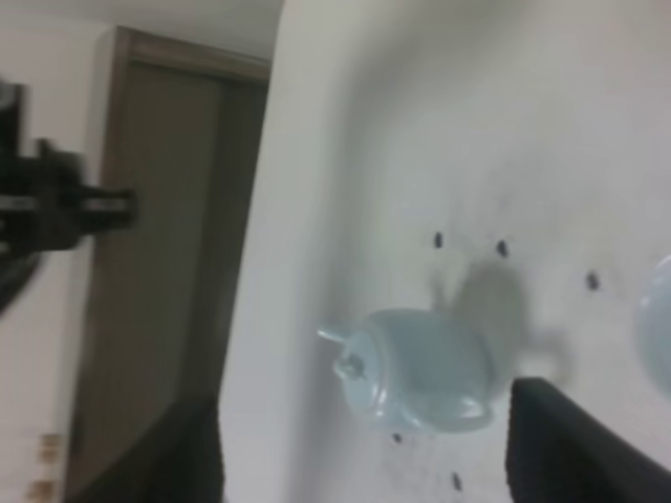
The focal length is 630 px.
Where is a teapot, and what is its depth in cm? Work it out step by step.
Pixel: (419, 372)
Edge pixels: (334, 371), (493, 371)
Size in pixels = 493 - 334 = 159 px
Real size ≈ 9.3 cm
Distance = focal length × real size / size in pixels = 630 × 9.3 / 159 = 36.8 cm
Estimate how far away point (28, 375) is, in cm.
152.2
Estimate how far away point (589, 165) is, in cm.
32.3
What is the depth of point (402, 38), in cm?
51.7
